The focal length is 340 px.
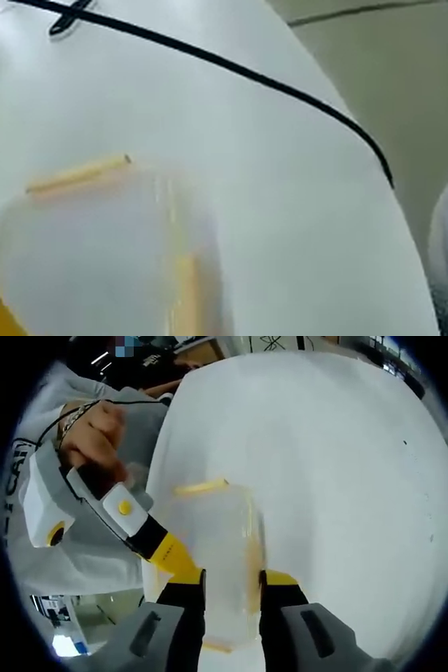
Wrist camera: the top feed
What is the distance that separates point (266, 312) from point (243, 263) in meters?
0.03

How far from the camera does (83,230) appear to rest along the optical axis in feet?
0.76

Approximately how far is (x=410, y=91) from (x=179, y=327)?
1.51 meters

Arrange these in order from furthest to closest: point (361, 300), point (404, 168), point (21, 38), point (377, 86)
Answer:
point (377, 86), point (404, 168), point (21, 38), point (361, 300)

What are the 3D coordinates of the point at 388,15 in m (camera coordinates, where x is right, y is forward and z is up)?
(1.043, 1.700, 0.890)

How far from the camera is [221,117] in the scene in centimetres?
27.4

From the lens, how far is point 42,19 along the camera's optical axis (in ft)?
1.89

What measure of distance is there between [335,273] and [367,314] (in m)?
0.03

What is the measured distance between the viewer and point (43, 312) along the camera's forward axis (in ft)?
0.63

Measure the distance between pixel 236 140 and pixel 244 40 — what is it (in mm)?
139

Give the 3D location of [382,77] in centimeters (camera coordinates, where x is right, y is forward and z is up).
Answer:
(75.5, 140.7, 41.3)

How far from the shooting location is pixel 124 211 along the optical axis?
23.4 cm

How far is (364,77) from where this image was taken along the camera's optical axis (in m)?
1.43

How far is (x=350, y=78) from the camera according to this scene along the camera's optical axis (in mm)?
1434

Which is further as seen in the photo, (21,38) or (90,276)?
(21,38)

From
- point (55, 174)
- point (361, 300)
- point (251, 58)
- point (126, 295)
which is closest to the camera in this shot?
point (361, 300)

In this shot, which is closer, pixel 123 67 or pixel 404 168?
pixel 123 67

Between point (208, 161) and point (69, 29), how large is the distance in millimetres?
404

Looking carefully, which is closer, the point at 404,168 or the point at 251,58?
the point at 251,58

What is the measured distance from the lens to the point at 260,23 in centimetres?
35.3

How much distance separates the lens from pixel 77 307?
19.1 cm

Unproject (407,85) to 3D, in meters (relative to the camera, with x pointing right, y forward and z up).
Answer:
(0.868, 1.355, 0.376)

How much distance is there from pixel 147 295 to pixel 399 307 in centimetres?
15.1
